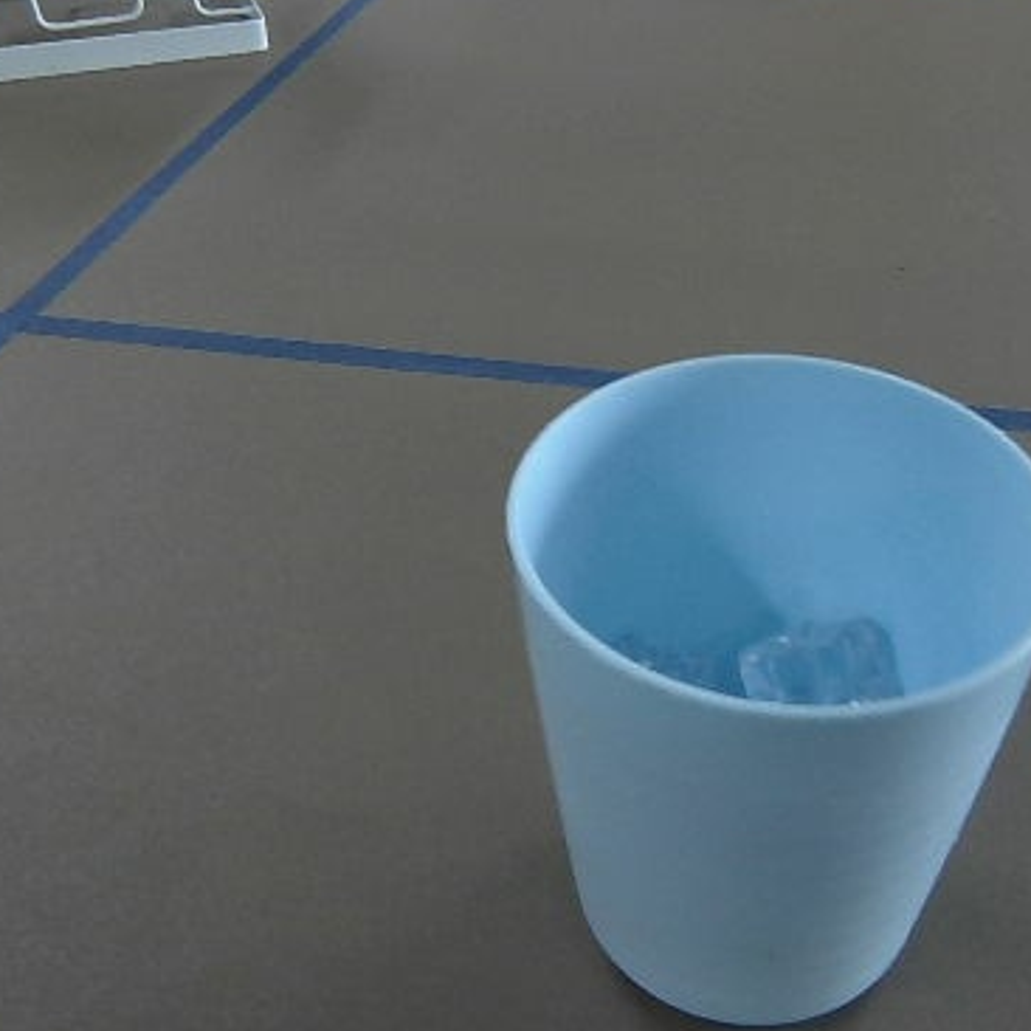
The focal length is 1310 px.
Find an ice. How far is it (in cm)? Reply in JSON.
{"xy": [843, 660], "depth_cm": 22.1}
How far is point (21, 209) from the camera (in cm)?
44.6
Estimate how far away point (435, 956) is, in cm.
21.8
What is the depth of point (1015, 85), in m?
0.566
